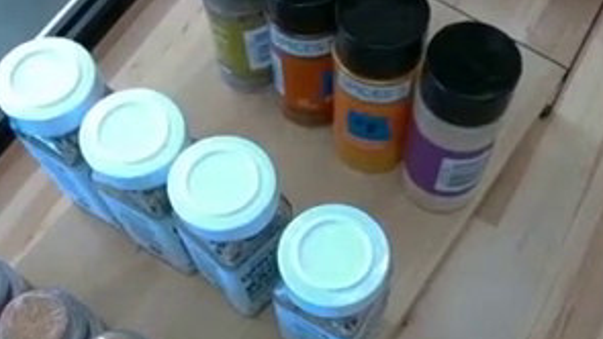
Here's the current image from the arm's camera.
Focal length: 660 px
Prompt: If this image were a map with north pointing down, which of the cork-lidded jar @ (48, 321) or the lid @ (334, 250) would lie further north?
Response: the cork-lidded jar

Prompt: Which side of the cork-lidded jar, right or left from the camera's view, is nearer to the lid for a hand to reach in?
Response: right

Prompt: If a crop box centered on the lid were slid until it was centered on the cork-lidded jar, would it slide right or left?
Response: left

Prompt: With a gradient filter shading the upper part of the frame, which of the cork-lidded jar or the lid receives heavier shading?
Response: the lid

